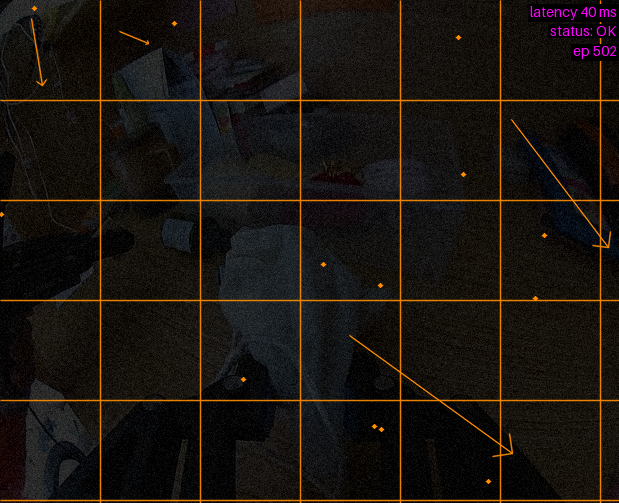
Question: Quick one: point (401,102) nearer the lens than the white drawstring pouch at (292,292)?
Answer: no

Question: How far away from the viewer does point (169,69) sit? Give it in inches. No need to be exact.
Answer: ~10 in

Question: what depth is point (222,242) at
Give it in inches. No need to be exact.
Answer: ~9 in

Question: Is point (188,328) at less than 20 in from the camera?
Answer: yes

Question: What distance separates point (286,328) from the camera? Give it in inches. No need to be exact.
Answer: ~3 in

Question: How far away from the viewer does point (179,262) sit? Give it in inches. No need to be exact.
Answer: ~10 in

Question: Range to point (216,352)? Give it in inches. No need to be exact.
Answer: ~7 in

